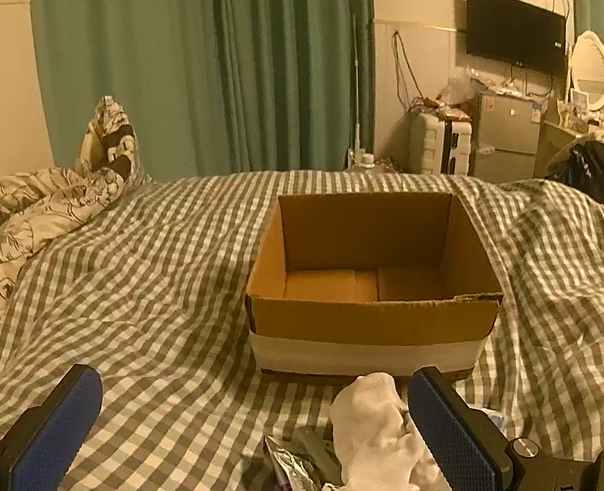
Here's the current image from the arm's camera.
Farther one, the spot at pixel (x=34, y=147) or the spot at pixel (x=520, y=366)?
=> The spot at pixel (x=34, y=147) is the farther one.
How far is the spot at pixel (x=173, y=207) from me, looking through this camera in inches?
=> Estimated at 24.8 in.
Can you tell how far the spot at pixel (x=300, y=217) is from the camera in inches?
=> Looks like 18.0 in.
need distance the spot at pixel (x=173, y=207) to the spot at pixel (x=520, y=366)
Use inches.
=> 22.9 in
